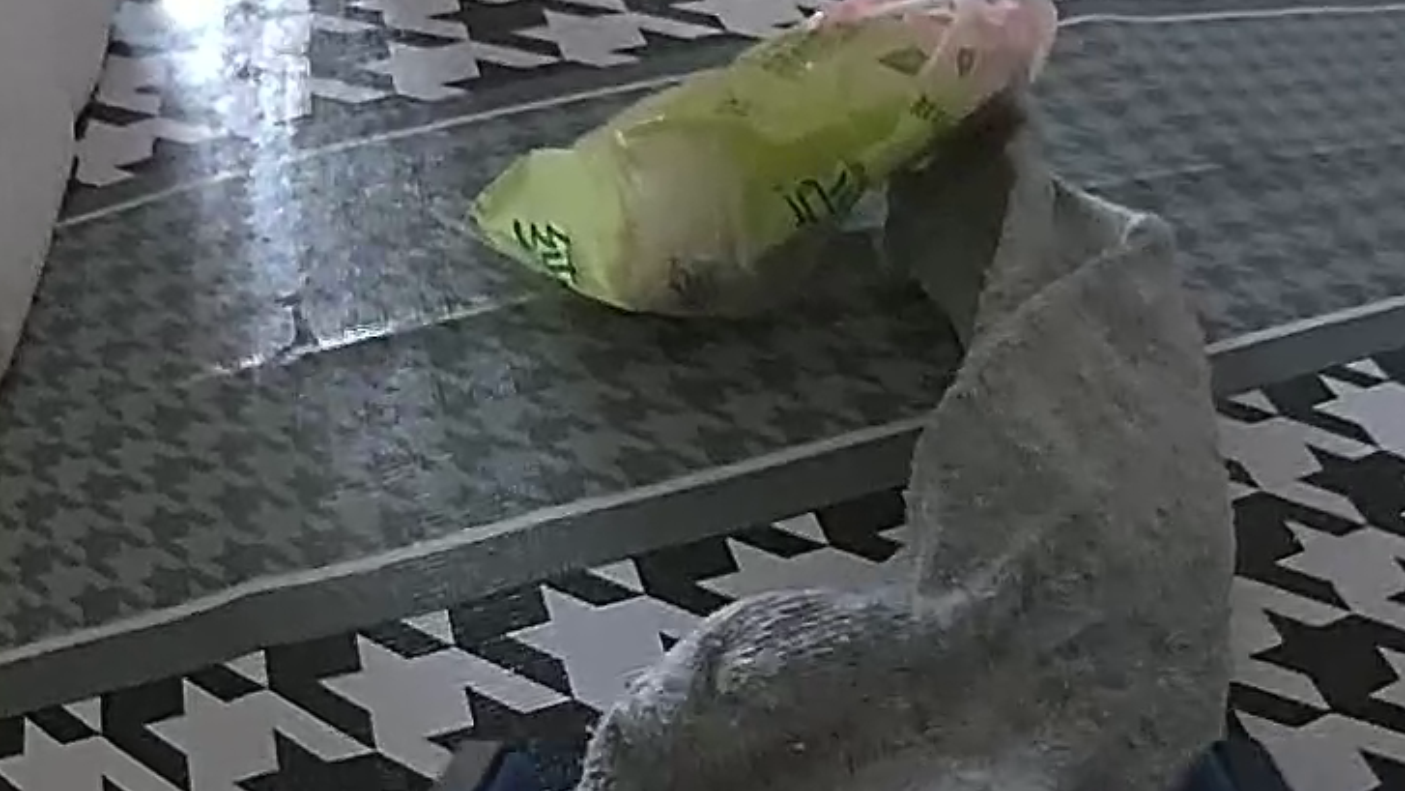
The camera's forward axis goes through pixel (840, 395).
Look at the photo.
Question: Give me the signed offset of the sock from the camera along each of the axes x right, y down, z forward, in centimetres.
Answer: (1.1, 3.0, 11.7)

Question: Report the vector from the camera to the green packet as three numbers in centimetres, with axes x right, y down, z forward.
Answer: (-1.1, -3.5, 15.6)

